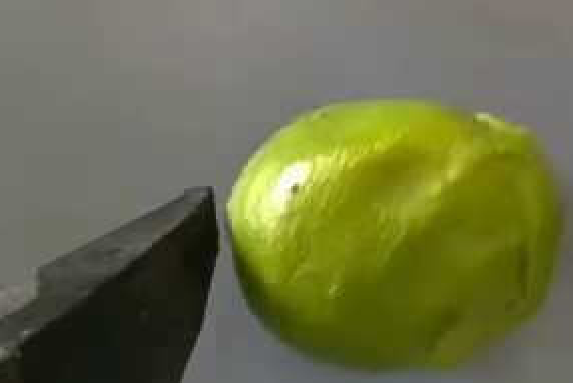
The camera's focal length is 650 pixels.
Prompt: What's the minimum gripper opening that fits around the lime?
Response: Something like 2.0 inches.

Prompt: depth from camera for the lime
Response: It's roughly 3.6 inches from the lens.

